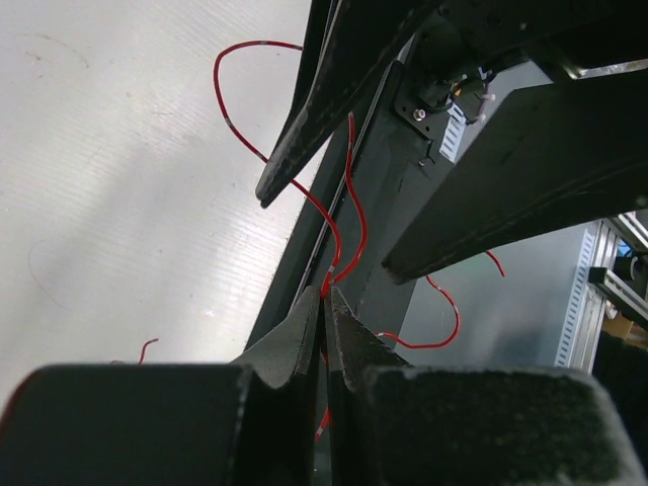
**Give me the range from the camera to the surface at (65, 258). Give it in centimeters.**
28.4 cm

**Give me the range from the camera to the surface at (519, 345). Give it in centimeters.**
57.8 cm

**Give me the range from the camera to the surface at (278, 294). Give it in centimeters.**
37.7 cm

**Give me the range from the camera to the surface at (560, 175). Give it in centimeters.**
9.9 cm

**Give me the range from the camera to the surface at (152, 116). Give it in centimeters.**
31.5 cm

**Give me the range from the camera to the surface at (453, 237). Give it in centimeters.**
12.2 cm

